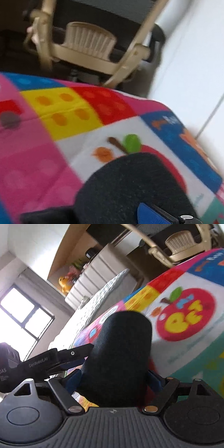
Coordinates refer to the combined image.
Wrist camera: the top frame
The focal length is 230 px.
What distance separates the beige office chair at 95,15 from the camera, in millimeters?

902

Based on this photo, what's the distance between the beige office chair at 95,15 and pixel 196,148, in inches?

27.1

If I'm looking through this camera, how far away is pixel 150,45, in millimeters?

1009

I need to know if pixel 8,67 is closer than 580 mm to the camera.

no

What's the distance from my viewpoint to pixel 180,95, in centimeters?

81.7

